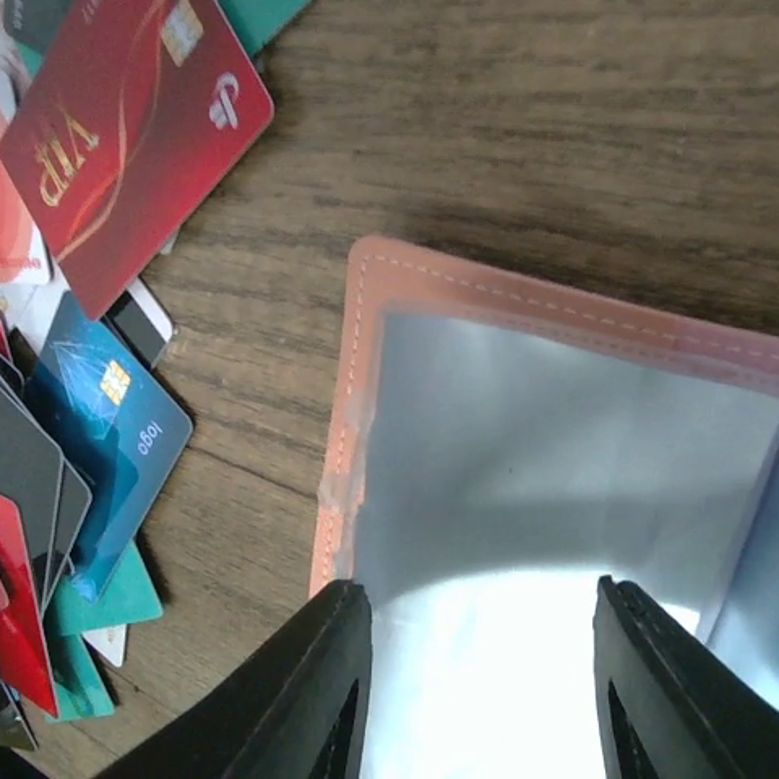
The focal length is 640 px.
(1) Which way, left or right, should the robot turn its wrist to bring the red VIP card at pixel (x=145, y=101) to the middle of the picture?
Solution: left
(2) If this photo were rotated a quarter turn clockwise, would the thin credit card at pixel (x=8, y=645) end up above or below the red VIP card at pixel (x=145, y=101)?
Solution: above
(3) Is `depth(the thin credit card at pixel (x=8, y=645)) - depth(the red VIP card at pixel (x=145, y=101))` positive or negative?
Solution: positive
(4) Which would a lidar pulse from the camera bounce back from later: the red VIP card at pixel (x=145, y=101) or the thin credit card at pixel (x=8, y=645)?
Solution: the thin credit card
